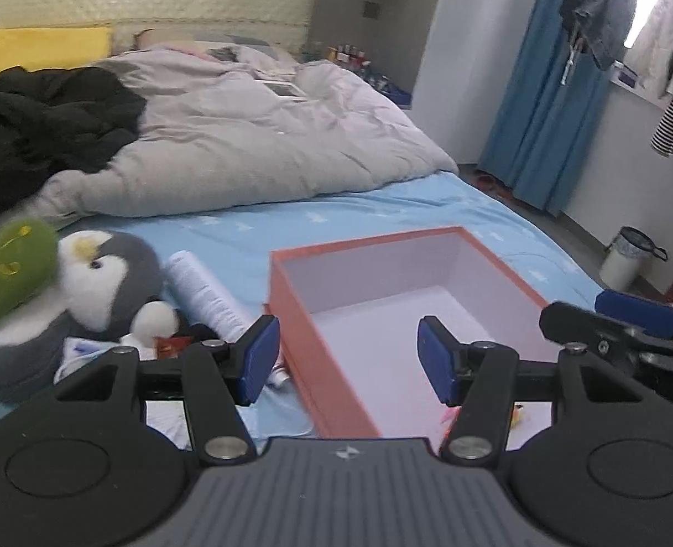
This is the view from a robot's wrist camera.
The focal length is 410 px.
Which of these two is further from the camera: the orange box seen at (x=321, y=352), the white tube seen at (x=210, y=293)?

The white tube

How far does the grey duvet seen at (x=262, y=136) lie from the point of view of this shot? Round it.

About 76 centimeters

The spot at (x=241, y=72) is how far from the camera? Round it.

About 107 centimeters

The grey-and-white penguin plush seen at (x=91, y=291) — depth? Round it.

About 40 centimeters

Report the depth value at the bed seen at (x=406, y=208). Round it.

About 86 centimeters

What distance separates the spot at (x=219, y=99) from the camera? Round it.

About 93 centimeters

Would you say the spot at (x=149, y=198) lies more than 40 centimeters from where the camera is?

Yes

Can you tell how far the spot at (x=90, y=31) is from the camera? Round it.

About 127 centimeters

